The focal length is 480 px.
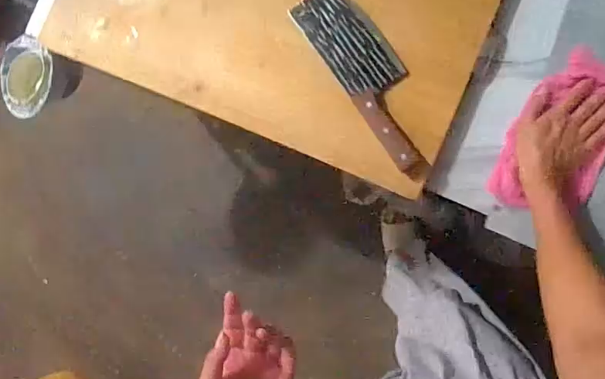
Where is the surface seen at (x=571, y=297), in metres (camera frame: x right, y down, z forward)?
(0.243, 0.098, 0.376)

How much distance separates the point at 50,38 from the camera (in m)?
0.81

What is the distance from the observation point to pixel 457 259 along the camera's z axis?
3.777ft

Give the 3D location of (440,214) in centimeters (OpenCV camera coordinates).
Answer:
(35.6, 6.5, 119.6)

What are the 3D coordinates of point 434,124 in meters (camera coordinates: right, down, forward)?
(0.167, -0.084, 0.588)

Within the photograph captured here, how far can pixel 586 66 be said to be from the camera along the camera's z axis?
54.1cm

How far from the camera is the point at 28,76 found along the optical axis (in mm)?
845

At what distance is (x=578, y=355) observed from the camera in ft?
1.08

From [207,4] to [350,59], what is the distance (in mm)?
253

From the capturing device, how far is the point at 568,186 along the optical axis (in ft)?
1.77

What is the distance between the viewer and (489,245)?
3.654 ft

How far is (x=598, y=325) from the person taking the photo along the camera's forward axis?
33.7cm

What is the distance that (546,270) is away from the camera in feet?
1.41

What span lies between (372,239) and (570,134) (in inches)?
30.74
